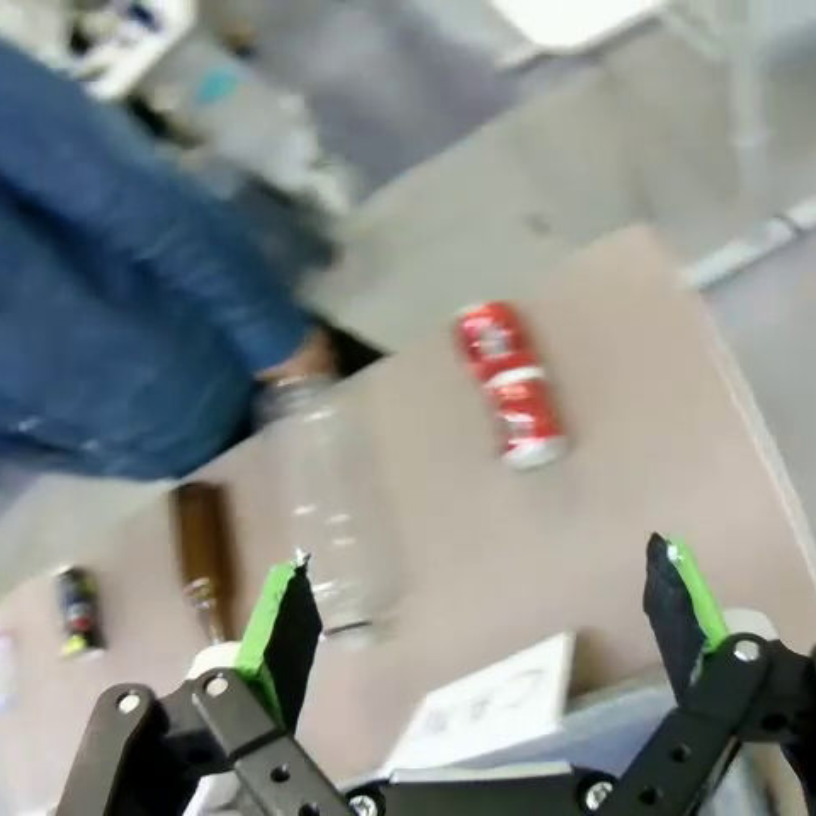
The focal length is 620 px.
A speaker who always confuses left and right asks for 'the left one' of the red can at pixel <509, 383> and the dark can at pixel <73, 609> in this picture. Which do they actually want, the red can at pixel <509, 383> or the dark can at pixel <73, 609>?
the red can

Which side of the red can at pixel <509, 383>, right or left from the camera's view, is nearer to the dark can at pixel <73, 609> for a hand to reach in?
left

